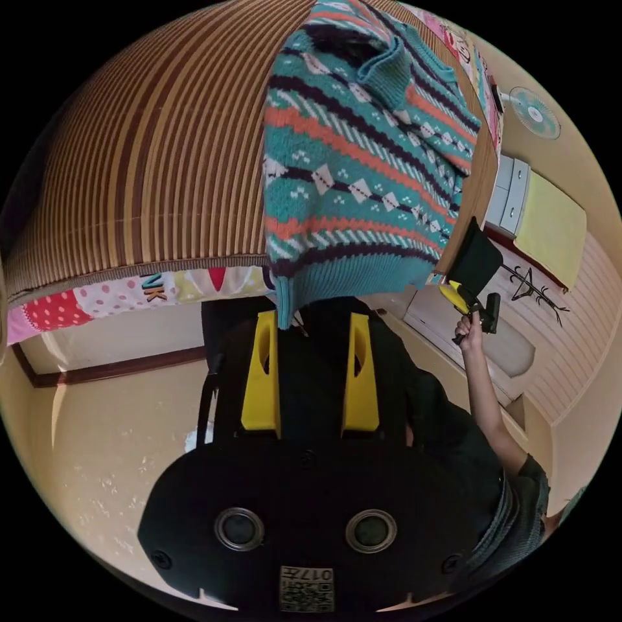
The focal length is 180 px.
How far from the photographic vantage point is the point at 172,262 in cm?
12.5

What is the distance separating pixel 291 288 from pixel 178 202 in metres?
0.136

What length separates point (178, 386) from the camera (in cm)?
69.9

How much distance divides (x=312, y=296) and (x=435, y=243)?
1.181ft

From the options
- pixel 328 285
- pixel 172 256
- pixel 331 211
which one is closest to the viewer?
pixel 172 256

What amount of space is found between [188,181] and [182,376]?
3.111 feet

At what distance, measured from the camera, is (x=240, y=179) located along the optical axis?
0.407 feet

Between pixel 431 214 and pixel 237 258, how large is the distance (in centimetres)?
39.4

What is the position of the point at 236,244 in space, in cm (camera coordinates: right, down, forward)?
(-7.2, -6.8, 15.5)

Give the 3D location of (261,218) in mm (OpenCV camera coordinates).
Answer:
(-49, -93, 155)

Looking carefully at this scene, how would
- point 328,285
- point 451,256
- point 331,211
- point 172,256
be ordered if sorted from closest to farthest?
point 172,256, point 331,211, point 328,285, point 451,256

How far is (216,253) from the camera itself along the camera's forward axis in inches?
5.80

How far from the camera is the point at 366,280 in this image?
29.4cm

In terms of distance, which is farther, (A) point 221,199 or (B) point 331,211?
(B) point 331,211

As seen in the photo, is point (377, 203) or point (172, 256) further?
point (377, 203)

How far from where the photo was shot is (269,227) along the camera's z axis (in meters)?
0.142

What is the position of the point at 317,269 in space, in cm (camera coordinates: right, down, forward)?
(0.5, -5.6, 21.2)

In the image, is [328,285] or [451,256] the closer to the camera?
[328,285]

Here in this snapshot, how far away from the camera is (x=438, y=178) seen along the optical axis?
25.7 cm

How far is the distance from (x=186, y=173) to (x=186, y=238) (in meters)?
0.056

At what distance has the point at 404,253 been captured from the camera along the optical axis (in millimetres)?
291

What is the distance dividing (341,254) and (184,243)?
17.4 cm

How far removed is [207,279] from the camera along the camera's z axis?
0.521 feet
